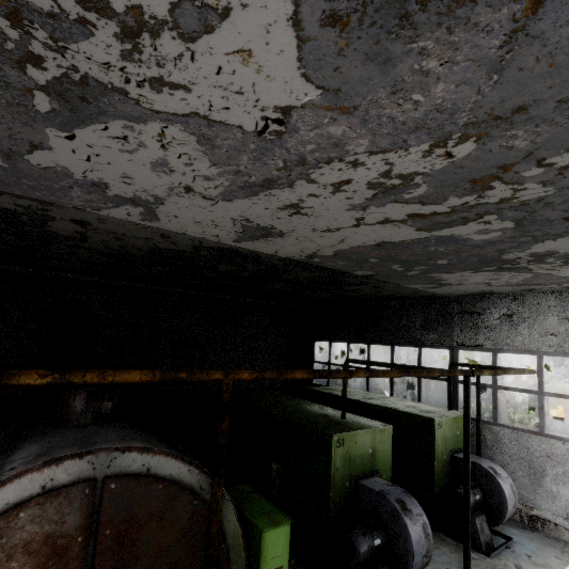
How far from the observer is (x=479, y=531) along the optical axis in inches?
327

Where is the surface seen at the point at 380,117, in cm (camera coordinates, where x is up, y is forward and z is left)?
(144, 299, -84)

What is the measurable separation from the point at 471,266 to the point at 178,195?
6.59 meters

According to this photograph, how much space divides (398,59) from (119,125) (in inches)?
102

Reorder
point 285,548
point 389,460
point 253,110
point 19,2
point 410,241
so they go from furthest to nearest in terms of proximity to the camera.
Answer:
point 389,460 > point 410,241 > point 285,548 > point 253,110 > point 19,2

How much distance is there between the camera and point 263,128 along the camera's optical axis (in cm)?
327

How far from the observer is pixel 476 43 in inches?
87.0

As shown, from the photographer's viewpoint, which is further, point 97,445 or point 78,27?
point 97,445

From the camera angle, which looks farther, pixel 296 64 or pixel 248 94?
pixel 248 94

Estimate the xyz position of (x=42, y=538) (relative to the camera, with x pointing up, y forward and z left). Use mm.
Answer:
(-2310, 3070, 2195)

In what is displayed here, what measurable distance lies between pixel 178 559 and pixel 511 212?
6041mm

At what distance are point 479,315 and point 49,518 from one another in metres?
12.5

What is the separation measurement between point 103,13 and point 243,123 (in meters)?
1.27

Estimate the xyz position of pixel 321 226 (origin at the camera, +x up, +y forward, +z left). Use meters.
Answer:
(0.98, 5.89, -0.65)

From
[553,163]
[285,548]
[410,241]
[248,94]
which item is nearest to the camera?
[248,94]

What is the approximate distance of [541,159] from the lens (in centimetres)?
342

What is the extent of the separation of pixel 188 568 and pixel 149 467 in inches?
50.1

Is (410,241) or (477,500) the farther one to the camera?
(477,500)

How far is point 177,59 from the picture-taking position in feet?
8.32

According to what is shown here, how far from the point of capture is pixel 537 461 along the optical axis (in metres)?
9.72

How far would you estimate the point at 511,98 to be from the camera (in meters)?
2.65

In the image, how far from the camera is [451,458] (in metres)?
9.65

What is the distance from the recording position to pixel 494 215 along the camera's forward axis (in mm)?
4863
